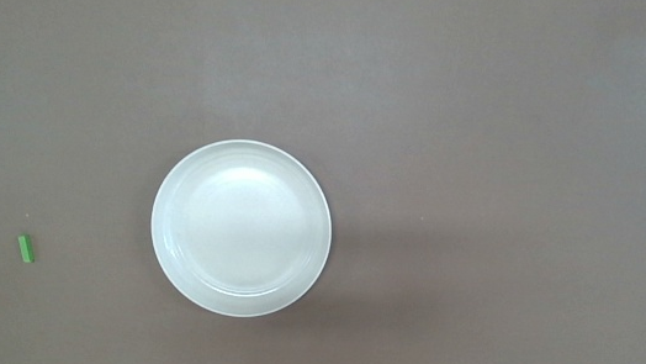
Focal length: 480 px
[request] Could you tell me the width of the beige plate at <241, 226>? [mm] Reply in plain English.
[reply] The beige plate at <241, 226> is approximately 200 millimeters in width.
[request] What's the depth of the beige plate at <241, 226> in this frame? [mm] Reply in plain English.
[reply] The camera is separated from the beige plate at <241, 226> by 545 millimeters.
